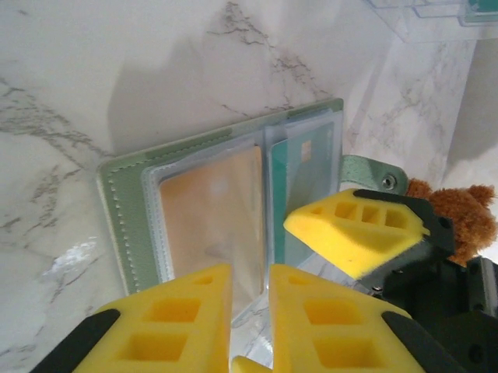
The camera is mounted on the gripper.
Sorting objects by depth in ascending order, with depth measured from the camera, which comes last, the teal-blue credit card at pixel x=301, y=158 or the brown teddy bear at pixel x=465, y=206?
the brown teddy bear
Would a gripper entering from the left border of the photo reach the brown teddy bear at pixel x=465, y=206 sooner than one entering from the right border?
no
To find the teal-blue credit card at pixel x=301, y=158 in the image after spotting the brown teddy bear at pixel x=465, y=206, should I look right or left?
left
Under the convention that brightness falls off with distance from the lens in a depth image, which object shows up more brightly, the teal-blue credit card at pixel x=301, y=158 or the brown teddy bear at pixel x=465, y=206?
the teal-blue credit card
